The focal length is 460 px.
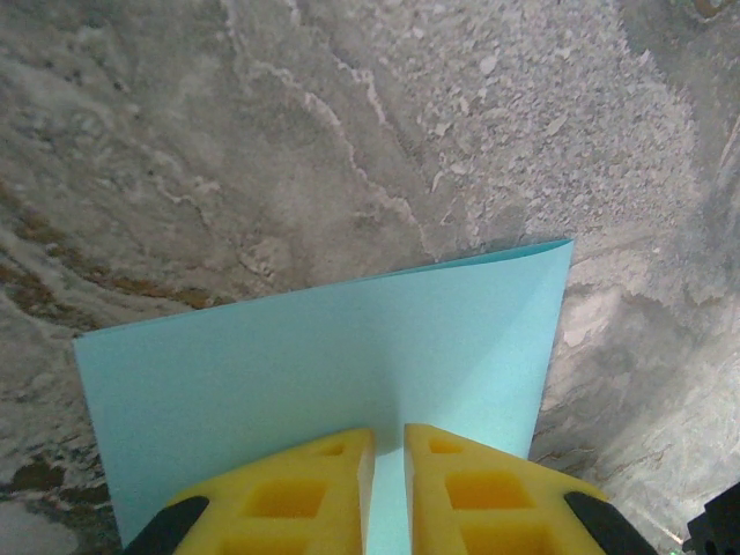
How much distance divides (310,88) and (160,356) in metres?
0.042

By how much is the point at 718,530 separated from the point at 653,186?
0.105 metres

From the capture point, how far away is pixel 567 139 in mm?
93

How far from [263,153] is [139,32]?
19 mm

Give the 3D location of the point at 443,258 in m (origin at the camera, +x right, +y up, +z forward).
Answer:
(0.013, 0.004, 0.086)

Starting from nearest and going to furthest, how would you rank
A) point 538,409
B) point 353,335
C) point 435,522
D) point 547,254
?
point 435,522 → point 353,335 → point 547,254 → point 538,409

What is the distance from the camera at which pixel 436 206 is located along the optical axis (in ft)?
0.264

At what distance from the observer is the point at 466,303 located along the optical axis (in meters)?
0.091

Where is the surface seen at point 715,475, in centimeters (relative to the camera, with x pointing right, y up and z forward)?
(21.5, -12.5, 28.4)

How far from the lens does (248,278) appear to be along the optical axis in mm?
65

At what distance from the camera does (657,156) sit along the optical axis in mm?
115

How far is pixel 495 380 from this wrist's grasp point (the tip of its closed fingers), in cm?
3.2

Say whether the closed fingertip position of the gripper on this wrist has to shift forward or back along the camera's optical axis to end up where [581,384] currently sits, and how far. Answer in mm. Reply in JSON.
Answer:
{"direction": "forward", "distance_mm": 43}

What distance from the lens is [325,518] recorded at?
0.191 feet

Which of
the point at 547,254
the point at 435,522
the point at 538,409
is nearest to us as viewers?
the point at 435,522

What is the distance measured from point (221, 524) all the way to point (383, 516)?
0.181 feet

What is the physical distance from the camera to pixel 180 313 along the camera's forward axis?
0.203ft

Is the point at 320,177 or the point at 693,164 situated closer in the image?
the point at 320,177

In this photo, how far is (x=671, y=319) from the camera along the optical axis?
0.516 ft

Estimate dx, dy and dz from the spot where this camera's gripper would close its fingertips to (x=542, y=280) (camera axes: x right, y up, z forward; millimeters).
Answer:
(37, 35, 10)

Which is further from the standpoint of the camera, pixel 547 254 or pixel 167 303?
pixel 547 254

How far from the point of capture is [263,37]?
2.19 inches

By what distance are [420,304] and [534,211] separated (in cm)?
3.4

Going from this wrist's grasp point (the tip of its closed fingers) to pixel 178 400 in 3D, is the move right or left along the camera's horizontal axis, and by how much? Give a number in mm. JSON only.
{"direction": "left", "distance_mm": 30}

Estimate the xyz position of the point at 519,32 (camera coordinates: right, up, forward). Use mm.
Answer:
(25, 42, 77)
